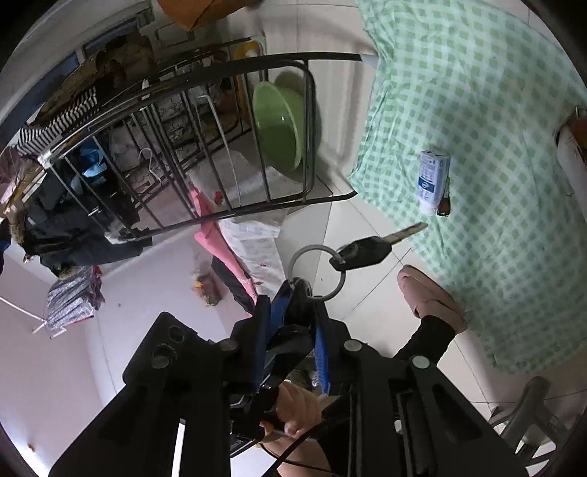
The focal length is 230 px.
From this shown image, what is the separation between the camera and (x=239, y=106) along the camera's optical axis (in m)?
0.853

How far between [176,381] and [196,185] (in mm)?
767

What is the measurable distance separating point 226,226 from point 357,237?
449 millimetres

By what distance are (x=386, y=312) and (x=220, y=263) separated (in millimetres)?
1216

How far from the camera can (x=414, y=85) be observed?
0.934 feet

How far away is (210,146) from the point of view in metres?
0.807

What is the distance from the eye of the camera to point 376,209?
606 millimetres

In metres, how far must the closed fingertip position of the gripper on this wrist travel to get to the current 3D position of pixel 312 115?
0.392

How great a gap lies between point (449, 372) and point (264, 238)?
79.7 cm

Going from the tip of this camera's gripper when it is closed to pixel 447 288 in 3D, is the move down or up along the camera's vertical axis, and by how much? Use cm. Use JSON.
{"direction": "down", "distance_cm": 6.7}

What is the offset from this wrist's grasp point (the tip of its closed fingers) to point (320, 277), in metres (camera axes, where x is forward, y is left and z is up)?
(1.266, -0.200, -0.155)

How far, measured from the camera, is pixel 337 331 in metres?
0.090

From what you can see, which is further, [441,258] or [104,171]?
[104,171]

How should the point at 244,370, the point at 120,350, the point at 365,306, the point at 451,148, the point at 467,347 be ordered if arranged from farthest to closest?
the point at 120,350 → the point at 365,306 → the point at 467,347 → the point at 451,148 → the point at 244,370

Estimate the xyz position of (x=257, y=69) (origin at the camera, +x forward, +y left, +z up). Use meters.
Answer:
(0.284, 0.051, 0.293)

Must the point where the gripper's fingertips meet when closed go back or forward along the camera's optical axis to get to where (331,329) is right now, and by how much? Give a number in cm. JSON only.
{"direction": "back", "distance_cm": 3.8}

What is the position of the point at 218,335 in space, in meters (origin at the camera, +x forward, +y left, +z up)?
(2.457, 0.836, -1.051)

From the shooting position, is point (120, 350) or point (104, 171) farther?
point (120, 350)

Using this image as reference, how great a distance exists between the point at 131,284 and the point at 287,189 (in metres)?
3.236

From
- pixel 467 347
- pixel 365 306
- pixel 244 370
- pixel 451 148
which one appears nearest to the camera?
pixel 244 370

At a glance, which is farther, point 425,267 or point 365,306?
point 365,306

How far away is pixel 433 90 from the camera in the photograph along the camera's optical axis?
0.259 metres

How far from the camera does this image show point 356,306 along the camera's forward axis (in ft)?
3.550

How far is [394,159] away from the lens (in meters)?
0.441

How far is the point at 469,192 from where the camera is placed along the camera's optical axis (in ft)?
0.995

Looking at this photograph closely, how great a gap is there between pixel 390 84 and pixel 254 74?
72.3 centimetres

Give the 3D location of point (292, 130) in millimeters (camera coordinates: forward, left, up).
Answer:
(771, -15, 441)
